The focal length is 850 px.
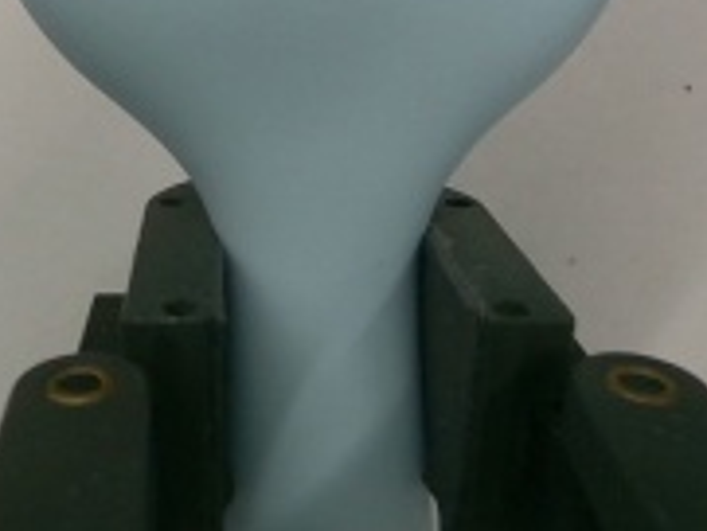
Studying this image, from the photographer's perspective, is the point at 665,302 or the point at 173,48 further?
the point at 665,302

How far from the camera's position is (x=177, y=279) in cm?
7.9

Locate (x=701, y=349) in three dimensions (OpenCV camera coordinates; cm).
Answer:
(6.9, 1.6, 18.4)

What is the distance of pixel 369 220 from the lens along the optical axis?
3.27 inches

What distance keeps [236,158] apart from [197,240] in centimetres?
1.2

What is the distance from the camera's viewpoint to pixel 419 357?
0.092 meters

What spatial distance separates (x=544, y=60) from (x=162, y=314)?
4.2 centimetres

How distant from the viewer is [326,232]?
0.270 feet

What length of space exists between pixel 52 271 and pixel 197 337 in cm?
12.6

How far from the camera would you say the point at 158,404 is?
0.075 meters

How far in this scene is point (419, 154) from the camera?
0.082 meters

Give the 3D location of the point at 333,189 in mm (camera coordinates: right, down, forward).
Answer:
(-2, -7, 81)

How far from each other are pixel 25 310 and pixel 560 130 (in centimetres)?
12.9

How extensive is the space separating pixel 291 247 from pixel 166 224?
1.7 cm

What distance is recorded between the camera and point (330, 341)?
8.5 centimetres

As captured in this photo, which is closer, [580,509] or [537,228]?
[580,509]

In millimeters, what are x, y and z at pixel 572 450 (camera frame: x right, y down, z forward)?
(17, 15, 72)

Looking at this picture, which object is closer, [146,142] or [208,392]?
[208,392]

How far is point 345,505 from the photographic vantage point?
0.088m

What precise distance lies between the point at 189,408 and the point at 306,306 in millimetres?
16

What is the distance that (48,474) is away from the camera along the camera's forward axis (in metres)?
0.058
